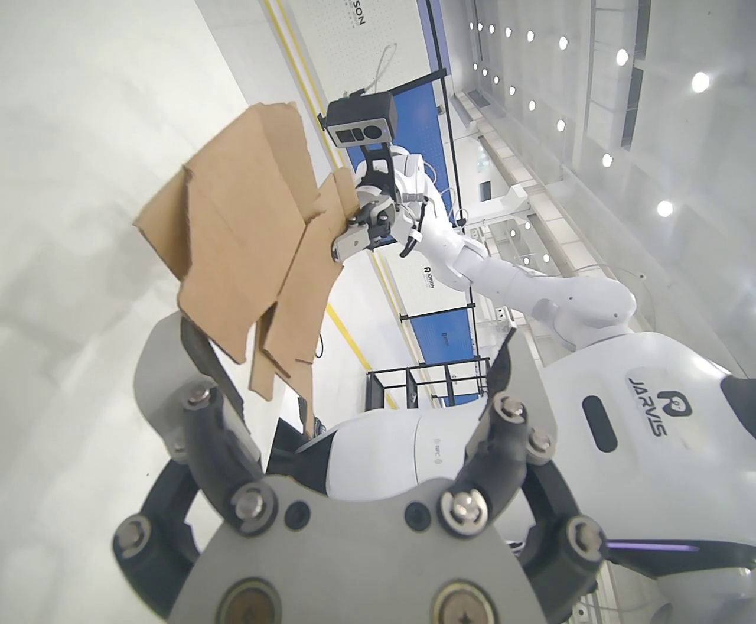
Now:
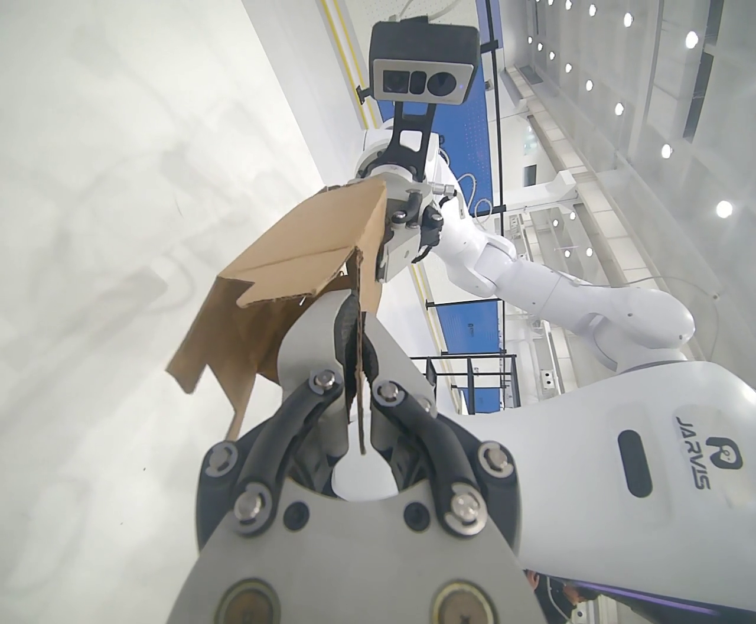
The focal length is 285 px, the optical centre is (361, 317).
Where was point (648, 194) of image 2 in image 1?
[593, 200]
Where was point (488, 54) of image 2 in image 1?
[437, 81]
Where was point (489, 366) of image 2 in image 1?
[465, 371]
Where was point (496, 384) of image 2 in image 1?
[474, 390]
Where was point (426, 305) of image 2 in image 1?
[400, 318]
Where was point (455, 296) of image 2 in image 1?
[428, 306]
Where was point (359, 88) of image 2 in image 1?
[320, 116]
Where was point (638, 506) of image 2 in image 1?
[607, 459]
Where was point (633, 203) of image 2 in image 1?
[580, 210]
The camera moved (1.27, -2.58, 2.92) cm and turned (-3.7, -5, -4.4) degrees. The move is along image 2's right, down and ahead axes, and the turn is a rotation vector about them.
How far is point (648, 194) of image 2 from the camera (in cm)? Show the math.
Same point in image 1: (593, 200)
Lens distortion: too large to triangulate
Depth ≈ 382.8 cm
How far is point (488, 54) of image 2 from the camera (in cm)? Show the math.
Same point in image 1: (437, 81)
Lens distortion: too large to triangulate
Depth ≈ 211.4 cm
